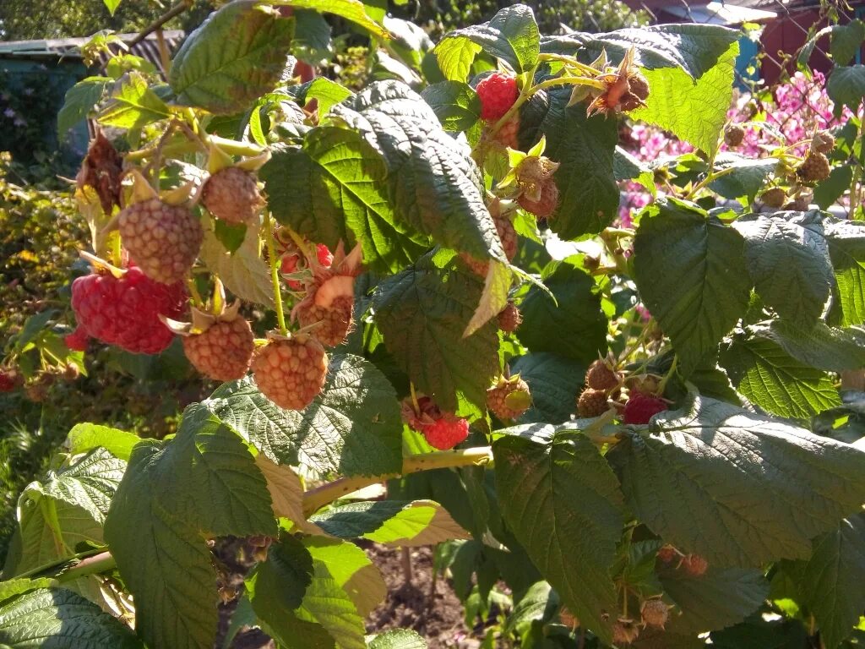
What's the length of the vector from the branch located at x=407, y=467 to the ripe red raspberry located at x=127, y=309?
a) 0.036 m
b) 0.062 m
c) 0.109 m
c
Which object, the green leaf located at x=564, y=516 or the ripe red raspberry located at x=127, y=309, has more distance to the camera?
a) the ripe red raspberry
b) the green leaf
b
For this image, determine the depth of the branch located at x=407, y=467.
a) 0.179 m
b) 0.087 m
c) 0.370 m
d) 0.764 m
c
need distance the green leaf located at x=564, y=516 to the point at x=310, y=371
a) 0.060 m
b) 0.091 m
b
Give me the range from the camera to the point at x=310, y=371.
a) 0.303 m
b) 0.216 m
a
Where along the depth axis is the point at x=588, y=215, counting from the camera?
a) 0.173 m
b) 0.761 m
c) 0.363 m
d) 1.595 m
c
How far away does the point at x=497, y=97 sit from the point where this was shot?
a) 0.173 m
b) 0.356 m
b
